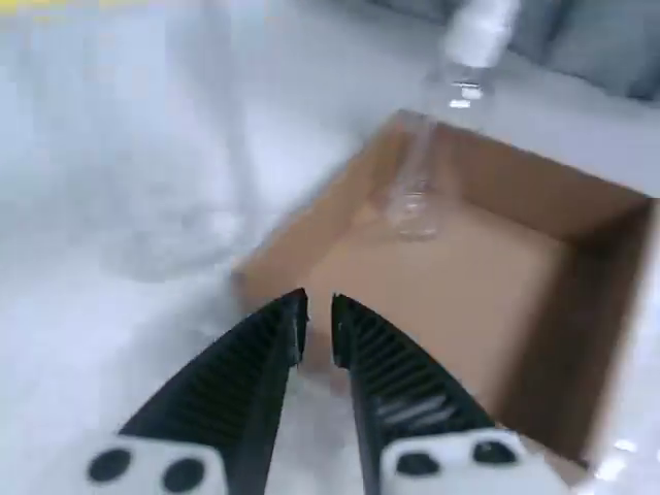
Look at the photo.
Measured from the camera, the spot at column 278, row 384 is 5 inches away.
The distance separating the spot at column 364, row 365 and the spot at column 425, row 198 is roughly 7 inches.
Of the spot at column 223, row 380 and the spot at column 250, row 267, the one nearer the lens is the spot at column 223, row 380.
